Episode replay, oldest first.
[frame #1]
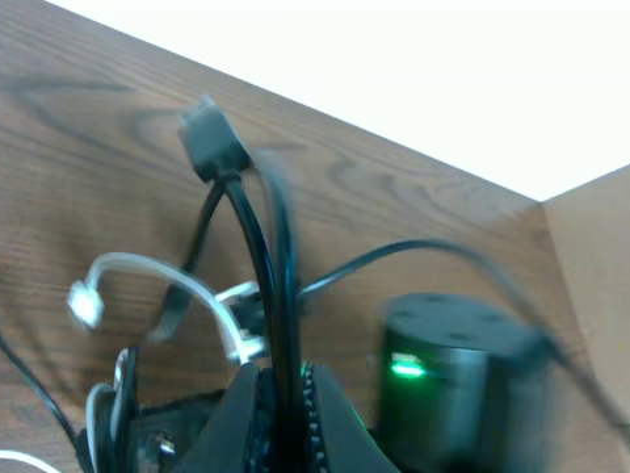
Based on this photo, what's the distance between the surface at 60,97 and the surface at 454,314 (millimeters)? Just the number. 349
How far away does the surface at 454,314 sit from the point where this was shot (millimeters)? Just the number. 184
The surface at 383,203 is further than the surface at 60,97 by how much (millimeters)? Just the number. 227
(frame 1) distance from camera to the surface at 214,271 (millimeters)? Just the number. 378
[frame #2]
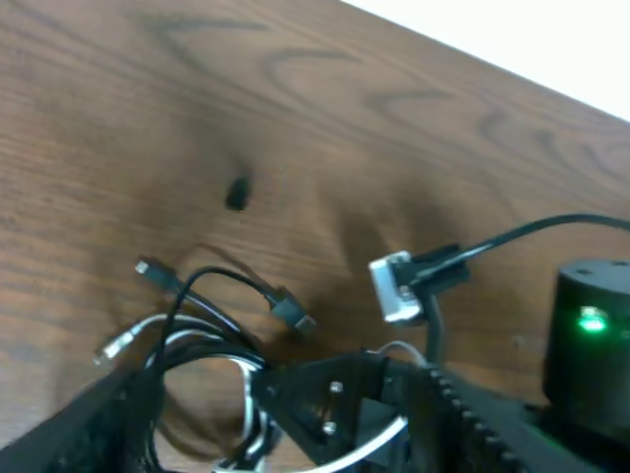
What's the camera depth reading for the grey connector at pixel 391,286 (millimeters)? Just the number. 245
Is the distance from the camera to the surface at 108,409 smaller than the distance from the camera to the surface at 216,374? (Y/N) Y
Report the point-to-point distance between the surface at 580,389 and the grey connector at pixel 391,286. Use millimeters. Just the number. 99
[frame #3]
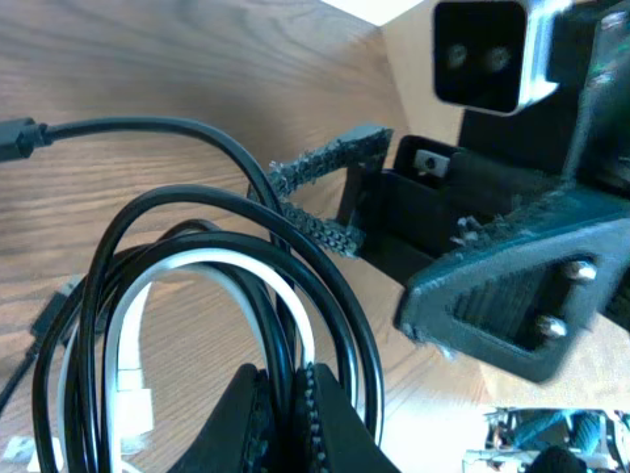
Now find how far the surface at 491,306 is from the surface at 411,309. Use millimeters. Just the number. 43
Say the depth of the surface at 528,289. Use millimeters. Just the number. 143
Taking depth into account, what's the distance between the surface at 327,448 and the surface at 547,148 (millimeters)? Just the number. 160
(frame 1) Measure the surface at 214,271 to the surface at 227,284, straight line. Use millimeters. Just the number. 17
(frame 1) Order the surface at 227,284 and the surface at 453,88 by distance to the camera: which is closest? surface at 227,284
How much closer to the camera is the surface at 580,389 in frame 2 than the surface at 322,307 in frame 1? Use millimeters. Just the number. 265
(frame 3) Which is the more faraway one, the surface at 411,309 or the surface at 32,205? surface at 32,205
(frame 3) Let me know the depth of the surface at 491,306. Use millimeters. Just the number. 144
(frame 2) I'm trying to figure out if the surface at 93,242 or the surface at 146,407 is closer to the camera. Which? surface at 146,407
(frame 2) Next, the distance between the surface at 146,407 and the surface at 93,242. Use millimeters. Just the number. 213
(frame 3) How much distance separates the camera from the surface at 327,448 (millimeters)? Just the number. 62
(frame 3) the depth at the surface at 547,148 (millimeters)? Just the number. 176
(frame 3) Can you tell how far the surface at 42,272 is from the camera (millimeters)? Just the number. 265
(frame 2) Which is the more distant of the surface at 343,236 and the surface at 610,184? surface at 610,184
